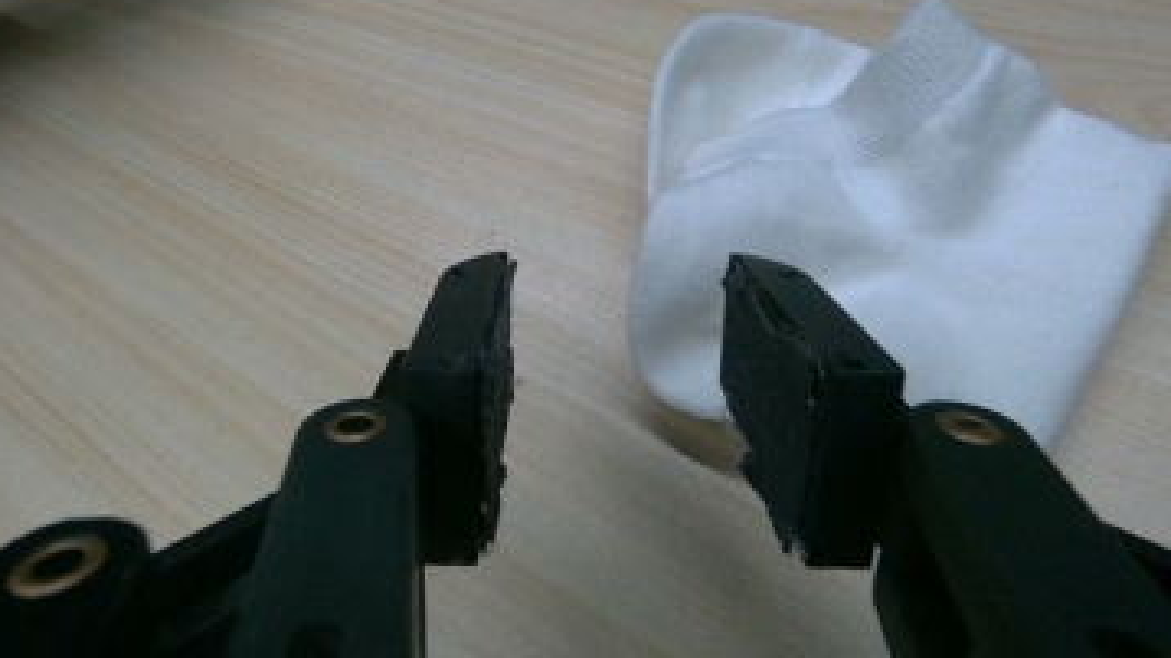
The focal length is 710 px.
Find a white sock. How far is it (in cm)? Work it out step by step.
Location: (963, 204)
Edges: (652, 197), (1151, 232)
Span in pixels = sqrt((1151 - 652)**2 + (232 - 197)**2) = 500 px
True span ~ 8.6 cm
Depth = focal length * true span / span in pixels = 710 * 8.6 / 500 = 12.2 cm
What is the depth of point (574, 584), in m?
0.12
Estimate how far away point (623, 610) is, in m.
0.12
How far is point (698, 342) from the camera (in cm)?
12.8
